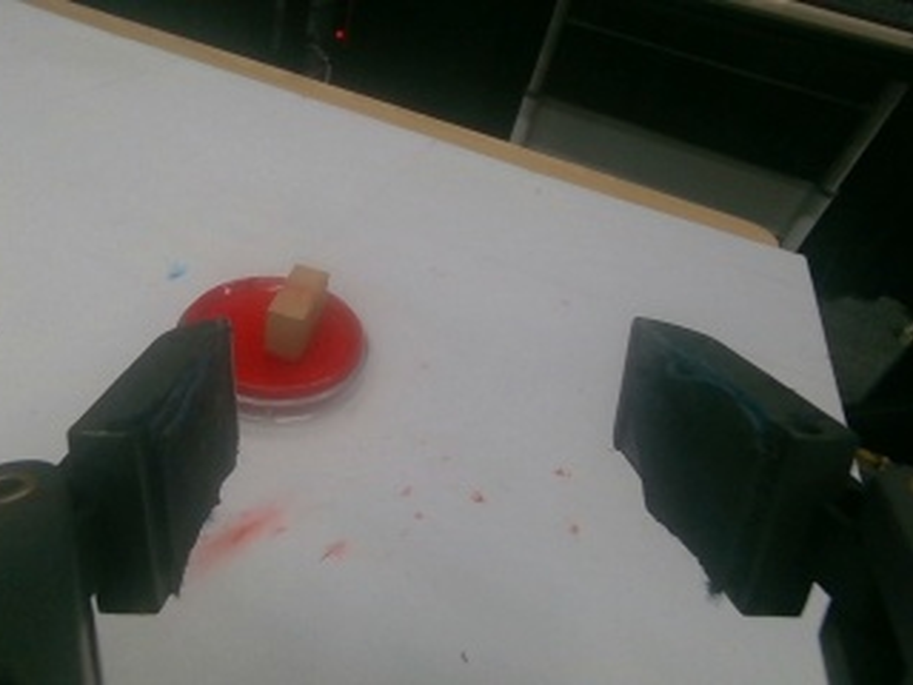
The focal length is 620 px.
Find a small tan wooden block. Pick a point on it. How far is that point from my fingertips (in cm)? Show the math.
Where the fingertips would meet: at (426, 390), depth: about 11.2 cm
Small tan wooden block: at (298, 306), depth: about 24.4 cm
Ahead = object depth - fingertip depth = 24.4 - 11.2 = 13.2 cm
Right of the fingertips: about -4.0 cm
Down from the fingertips: about -2.3 cm
Total distance = sqrt(ahead^2 + right^2 + down^2) = sqrt(13.2^2 + (-4.0)^2 + (-2.3)^2) = 14.0 cm
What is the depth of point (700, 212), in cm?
51.8
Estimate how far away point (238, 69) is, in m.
0.58
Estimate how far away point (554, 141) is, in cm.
165.5
